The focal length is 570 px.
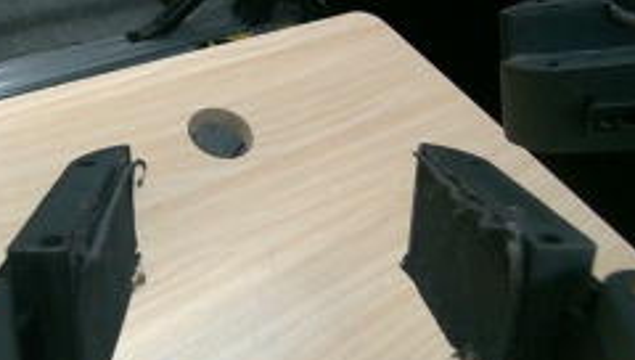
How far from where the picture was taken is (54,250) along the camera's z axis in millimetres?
67

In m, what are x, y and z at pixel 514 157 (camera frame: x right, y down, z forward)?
(0.165, -0.020, 0.519)

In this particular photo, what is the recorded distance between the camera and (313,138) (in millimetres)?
445

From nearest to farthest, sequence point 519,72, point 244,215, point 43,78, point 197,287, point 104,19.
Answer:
1. point 519,72
2. point 197,287
3. point 244,215
4. point 43,78
5. point 104,19

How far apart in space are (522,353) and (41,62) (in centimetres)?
132.1

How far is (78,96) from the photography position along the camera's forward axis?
1.263 ft

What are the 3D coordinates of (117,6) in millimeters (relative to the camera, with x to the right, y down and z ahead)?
(-525, -457, 1427)

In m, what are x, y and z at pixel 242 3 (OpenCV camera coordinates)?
(-0.199, -0.465, 1.477)

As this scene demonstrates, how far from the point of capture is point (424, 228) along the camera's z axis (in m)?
0.10

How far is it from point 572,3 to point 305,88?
1.051 ft

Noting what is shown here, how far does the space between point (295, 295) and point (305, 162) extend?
0.11 metres

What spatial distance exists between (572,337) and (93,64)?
1330 millimetres

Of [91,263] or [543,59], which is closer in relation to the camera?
[91,263]

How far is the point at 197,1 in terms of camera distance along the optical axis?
134.1 cm

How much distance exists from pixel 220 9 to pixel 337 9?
13.42 inches

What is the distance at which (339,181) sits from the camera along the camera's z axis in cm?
42.7

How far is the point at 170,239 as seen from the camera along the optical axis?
0.34 m

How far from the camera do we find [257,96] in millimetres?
452

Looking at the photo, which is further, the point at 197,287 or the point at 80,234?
the point at 197,287

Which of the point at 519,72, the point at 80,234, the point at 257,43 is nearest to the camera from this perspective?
the point at 80,234

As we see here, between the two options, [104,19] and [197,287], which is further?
[104,19]

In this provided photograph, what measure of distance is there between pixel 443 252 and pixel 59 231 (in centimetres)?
5.8

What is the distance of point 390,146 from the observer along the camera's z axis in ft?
1.54
